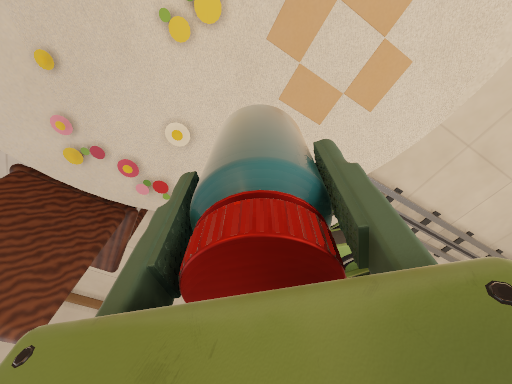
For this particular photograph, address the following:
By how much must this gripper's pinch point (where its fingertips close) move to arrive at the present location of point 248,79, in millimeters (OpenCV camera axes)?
(-18, -249, 395)

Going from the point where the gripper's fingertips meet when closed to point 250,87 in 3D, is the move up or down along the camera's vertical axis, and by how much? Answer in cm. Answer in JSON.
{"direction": "up", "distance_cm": 23.5}

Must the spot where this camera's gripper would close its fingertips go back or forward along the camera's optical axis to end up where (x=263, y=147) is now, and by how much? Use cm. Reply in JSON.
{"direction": "back", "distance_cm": 4.3}

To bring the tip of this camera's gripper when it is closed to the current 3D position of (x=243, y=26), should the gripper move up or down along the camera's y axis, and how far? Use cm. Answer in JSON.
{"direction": "up", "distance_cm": 33.3}

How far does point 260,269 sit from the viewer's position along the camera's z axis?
74mm

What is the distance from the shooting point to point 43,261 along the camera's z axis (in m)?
0.73

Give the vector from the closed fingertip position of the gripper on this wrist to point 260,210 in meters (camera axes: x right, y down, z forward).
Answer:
(0.001, 0.021, -0.070)

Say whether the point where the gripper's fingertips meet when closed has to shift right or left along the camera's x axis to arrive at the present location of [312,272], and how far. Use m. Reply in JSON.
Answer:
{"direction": "right", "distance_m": 0.018}

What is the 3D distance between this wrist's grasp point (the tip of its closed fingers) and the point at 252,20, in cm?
47.6

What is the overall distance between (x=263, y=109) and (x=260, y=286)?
116 mm

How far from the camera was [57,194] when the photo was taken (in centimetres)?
91.6

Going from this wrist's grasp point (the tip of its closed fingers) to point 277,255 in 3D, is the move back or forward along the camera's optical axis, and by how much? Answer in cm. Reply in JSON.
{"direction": "back", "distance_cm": 7.5}

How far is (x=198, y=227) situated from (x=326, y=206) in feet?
0.18

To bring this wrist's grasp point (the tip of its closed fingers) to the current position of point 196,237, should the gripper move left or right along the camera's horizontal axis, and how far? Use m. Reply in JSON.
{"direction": "left", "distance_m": 0.021}

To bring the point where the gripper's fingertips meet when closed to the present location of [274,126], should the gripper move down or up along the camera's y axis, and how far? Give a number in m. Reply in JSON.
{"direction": "up", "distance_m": 0.021}

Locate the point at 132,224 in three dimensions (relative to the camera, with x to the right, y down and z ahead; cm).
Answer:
(-59.4, 15.6, 110.5)

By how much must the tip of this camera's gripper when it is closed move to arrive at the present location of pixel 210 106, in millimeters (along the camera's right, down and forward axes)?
(-115, -199, 430)

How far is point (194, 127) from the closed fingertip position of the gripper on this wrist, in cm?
51.2

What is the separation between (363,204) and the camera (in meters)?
0.08

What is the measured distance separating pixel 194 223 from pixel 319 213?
0.06 m
